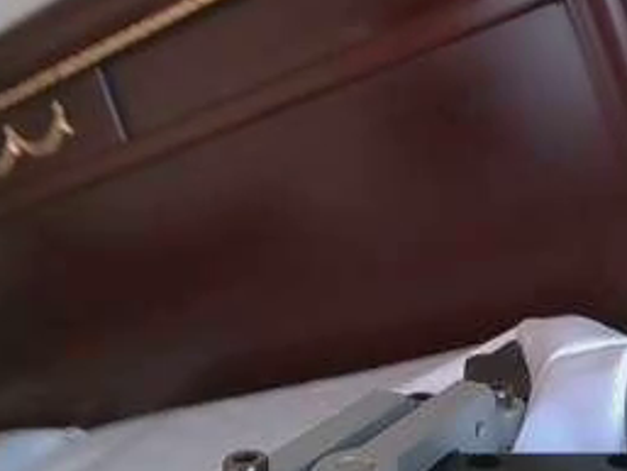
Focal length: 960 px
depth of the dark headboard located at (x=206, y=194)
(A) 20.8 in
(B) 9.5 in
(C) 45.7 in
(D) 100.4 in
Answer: C
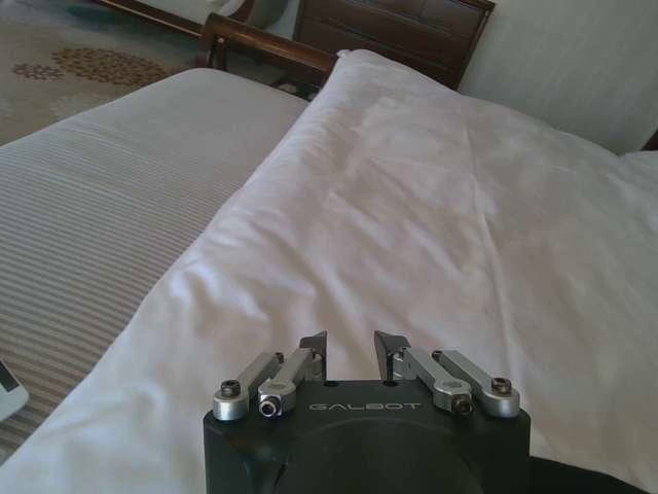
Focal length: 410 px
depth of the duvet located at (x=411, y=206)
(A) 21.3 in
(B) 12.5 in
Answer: A
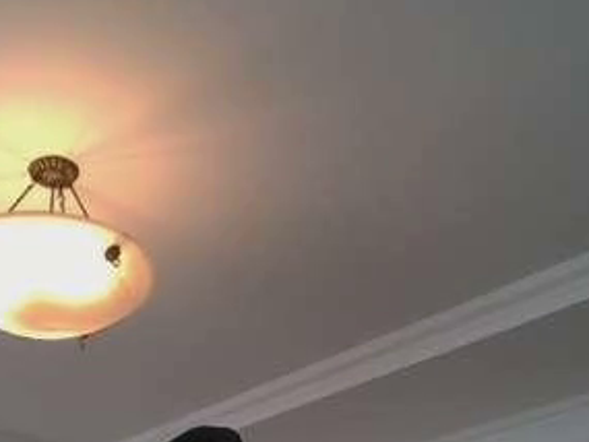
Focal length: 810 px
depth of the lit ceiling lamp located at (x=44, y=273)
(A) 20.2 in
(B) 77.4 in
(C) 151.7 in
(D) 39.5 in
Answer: B
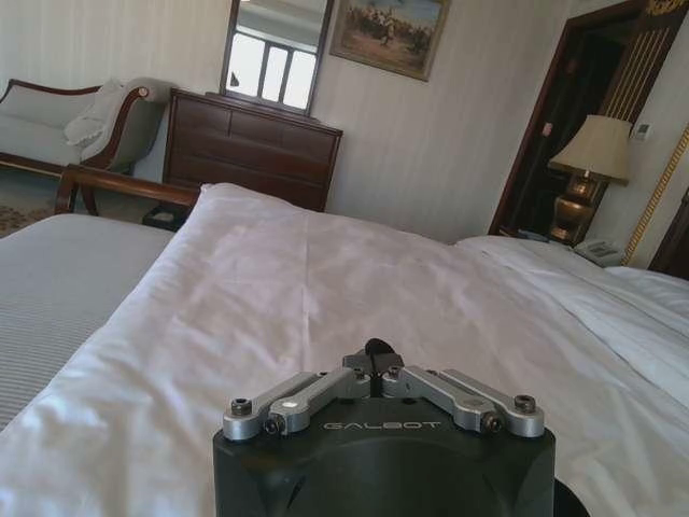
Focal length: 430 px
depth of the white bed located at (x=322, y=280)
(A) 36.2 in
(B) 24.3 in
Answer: A
